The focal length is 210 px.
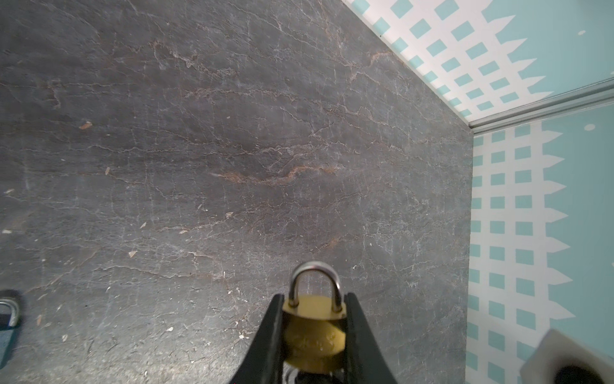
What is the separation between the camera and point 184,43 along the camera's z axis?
0.764 ft

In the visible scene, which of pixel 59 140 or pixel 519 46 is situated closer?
pixel 59 140

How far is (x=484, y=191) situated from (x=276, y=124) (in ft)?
1.993

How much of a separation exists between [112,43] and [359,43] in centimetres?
34.8

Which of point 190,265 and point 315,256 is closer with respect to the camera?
point 190,265

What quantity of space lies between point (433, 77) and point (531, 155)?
300mm

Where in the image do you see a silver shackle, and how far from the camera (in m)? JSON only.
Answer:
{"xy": [315, 267], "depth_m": 0.079}

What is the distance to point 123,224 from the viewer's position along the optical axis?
0.635ft

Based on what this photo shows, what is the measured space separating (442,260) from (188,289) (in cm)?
47.8

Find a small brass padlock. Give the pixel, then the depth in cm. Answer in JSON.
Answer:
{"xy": [313, 329], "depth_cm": 7.2}

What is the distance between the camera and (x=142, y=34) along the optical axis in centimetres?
21.4

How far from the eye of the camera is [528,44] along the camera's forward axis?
412 millimetres

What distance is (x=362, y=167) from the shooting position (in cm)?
36.0

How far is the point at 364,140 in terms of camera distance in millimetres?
369

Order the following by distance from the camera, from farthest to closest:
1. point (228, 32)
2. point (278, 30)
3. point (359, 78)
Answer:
point (359, 78) > point (278, 30) > point (228, 32)

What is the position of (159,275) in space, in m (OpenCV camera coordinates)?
(-0.145, 0.080, 0.204)

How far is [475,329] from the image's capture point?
516mm

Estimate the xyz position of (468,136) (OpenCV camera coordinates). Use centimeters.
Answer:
(43.1, -12.5, 58.7)

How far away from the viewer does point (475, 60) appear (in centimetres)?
46.7
